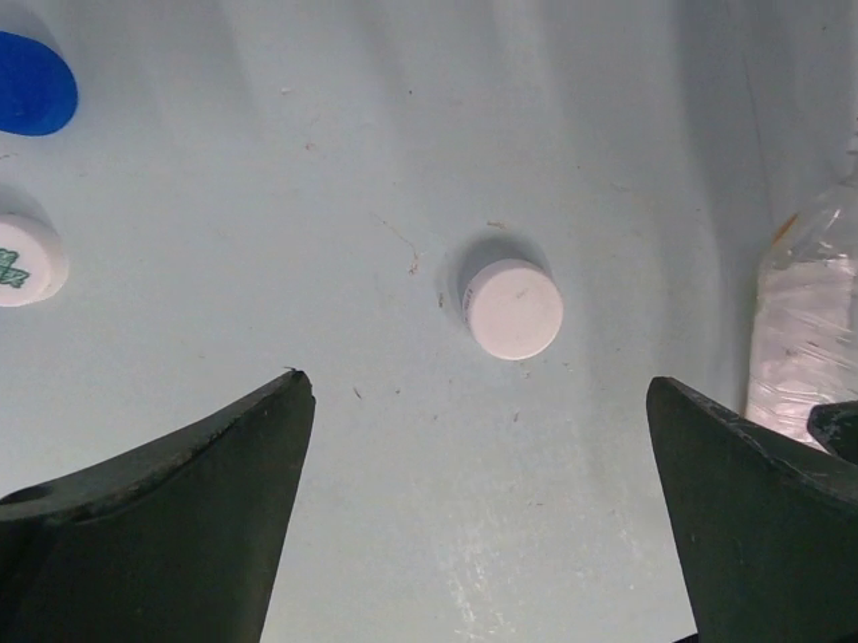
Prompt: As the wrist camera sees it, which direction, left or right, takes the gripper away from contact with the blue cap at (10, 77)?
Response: right

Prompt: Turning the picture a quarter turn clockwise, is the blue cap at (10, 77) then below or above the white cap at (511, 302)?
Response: above

